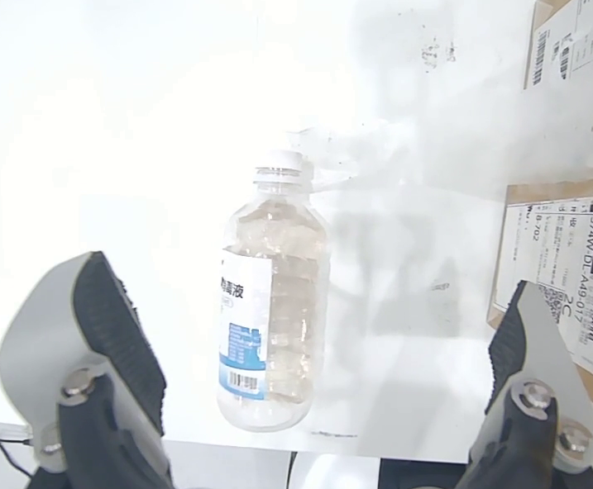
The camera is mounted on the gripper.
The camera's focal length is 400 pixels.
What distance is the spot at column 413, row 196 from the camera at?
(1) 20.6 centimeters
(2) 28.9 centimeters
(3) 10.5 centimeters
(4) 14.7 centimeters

(2) 28.9 centimeters

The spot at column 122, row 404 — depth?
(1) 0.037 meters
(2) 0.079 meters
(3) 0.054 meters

(2) 0.079 meters

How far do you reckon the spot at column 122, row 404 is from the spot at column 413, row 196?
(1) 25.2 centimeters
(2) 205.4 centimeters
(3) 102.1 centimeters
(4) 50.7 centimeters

(1) 25.2 centimeters

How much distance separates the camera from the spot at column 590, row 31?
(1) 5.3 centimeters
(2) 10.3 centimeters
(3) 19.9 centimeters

(3) 19.9 centimeters

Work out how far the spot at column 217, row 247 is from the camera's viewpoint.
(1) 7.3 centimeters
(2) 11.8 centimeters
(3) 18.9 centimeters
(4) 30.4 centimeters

(4) 30.4 centimeters

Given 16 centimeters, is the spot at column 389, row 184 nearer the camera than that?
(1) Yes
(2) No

(2) No

